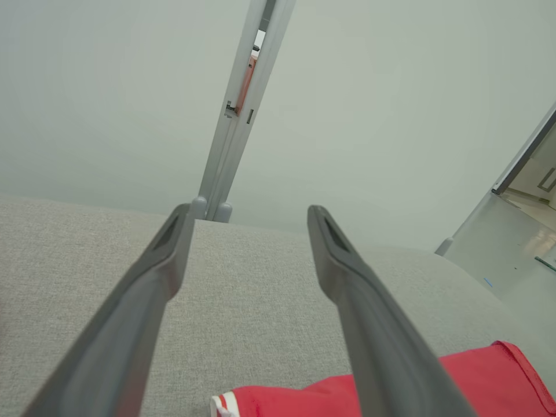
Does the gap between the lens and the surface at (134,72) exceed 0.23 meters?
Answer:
yes
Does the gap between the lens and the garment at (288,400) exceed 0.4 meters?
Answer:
no
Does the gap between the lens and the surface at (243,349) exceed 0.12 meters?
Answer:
yes
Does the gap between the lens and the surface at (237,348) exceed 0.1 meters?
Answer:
yes
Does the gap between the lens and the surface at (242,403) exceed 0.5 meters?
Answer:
no
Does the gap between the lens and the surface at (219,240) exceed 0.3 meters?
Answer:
yes
